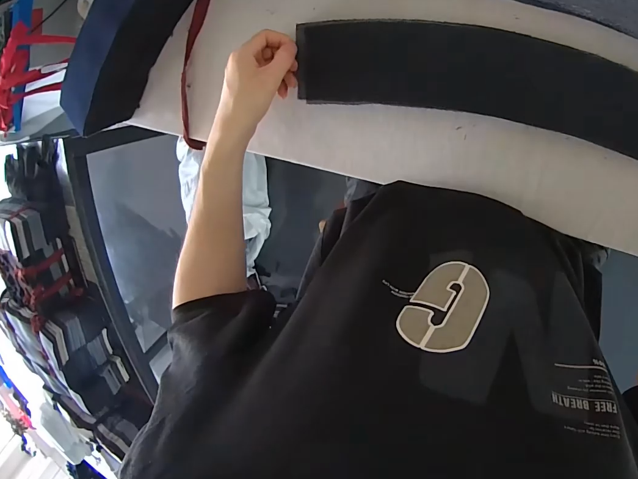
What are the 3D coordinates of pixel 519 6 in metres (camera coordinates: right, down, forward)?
(0.189, -0.237, 0.286)

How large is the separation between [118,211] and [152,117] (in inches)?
65.48

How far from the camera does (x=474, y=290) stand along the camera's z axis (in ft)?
0.902

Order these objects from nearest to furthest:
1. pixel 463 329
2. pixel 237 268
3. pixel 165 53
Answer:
1. pixel 463 329
2. pixel 237 268
3. pixel 165 53

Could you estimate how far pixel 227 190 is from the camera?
36.6cm

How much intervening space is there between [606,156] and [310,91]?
333 mm

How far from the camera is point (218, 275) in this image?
0.364m

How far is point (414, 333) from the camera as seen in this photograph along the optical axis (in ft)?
0.791

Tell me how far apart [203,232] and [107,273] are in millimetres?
711

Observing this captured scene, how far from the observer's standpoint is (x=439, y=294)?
0.273 m

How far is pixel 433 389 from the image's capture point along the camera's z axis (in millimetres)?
207

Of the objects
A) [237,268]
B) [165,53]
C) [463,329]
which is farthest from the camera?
[165,53]

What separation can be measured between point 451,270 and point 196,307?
9.56 inches

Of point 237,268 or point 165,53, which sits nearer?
point 237,268

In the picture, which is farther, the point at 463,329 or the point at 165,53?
the point at 165,53

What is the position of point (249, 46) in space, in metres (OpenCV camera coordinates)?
(-0.081, -0.195, 0.351)

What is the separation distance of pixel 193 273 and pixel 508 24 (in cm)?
40.2

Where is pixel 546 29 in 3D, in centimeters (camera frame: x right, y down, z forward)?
(21.4, -21.2, 28.0)

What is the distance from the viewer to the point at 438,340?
0.235 meters

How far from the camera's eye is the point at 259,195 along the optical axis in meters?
1.349

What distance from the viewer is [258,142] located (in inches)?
18.28

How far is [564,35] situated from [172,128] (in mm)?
503
